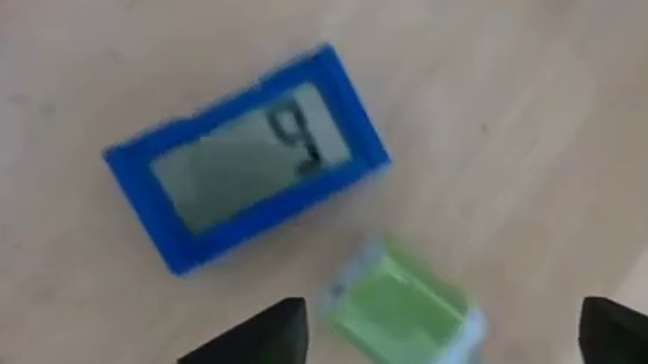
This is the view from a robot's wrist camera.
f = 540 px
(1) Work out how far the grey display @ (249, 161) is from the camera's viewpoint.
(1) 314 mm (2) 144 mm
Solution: 2
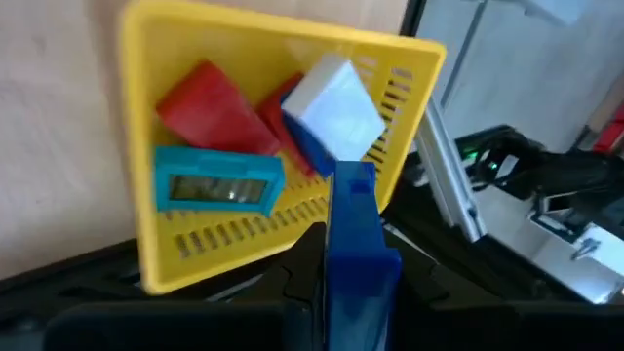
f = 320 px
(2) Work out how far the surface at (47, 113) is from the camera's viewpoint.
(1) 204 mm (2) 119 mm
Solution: 2
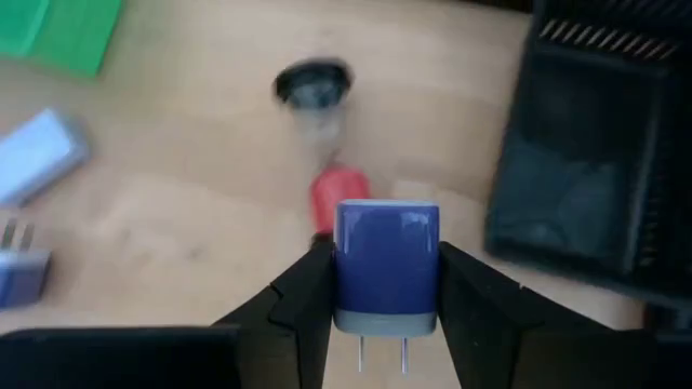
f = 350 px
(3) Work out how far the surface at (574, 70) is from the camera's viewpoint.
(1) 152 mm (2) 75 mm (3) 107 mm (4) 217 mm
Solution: 4
